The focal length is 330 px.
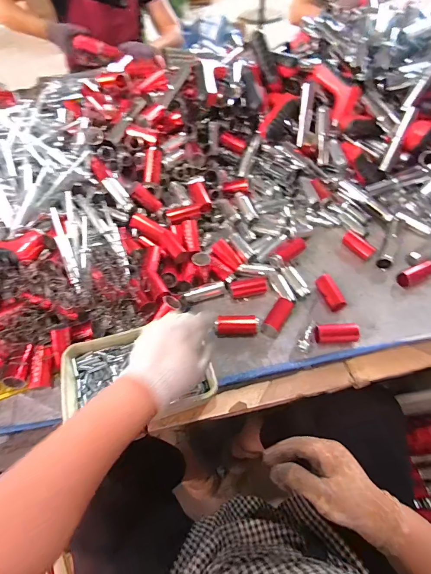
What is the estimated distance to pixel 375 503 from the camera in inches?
13.73

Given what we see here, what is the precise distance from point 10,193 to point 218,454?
0.792 meters

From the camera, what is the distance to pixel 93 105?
0.683 m

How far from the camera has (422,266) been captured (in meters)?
0.580

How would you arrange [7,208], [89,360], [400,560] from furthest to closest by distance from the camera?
1. [7,208]
2. [89,360]
3. [400,560]

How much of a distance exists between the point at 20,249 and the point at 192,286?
0.922 ft

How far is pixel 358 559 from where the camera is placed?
1.522ft

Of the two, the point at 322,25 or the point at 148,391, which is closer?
the point at 148,391

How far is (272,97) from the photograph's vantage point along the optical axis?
2.401ft

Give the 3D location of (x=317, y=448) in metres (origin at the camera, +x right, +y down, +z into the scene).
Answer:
(0.119, 0.187, 0.381)

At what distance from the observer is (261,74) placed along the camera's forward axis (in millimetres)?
726

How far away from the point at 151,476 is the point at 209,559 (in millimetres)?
150

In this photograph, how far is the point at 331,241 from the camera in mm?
647

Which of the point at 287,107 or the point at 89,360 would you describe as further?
the point at 287,107

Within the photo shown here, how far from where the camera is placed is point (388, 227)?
0.651m

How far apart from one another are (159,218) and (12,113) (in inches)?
15.43

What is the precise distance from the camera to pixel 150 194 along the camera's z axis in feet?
2.065

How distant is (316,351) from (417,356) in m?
0.151

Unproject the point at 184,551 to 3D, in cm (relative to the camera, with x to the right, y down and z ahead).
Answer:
(-4.7, 39.3, 48.8)

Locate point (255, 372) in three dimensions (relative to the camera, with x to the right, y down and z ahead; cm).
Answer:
(6.0, 12.6, 48.4)

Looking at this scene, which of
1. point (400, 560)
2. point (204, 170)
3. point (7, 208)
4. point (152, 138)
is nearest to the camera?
point (400, 560)

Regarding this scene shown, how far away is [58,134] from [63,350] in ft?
1.384

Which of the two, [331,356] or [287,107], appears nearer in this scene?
[331,356]
